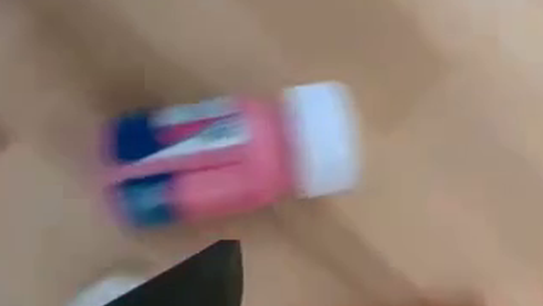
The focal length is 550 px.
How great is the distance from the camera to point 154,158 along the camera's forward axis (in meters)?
0.171

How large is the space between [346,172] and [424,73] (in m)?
0.060

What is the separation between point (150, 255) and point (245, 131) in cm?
6.9

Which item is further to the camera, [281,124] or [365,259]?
[365,259]

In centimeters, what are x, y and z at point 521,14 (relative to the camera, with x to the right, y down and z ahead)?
(10.0, -5.6, 21.1)

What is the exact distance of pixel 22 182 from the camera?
0.207m

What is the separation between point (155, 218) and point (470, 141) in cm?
12.3

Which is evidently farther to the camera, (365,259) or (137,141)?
(365,259)

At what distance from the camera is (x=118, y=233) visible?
0.210 metres

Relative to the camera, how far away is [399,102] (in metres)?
0.211

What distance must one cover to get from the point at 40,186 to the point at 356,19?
0.420ft

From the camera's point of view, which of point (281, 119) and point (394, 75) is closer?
point (281, 119)

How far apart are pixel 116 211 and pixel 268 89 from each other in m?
0.070

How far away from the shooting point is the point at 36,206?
0.208 m

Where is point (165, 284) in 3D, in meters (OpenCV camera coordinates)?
(-0.016, 0.020, 0.086)

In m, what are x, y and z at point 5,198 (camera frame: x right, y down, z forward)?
(-0.091, 0.016, 0.207)

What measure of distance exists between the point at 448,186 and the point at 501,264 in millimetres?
42

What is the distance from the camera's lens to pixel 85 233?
0.210 m

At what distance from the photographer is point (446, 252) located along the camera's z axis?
0.217 metres

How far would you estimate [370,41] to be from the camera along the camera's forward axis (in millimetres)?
209

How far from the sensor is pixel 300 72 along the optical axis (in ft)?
0.685
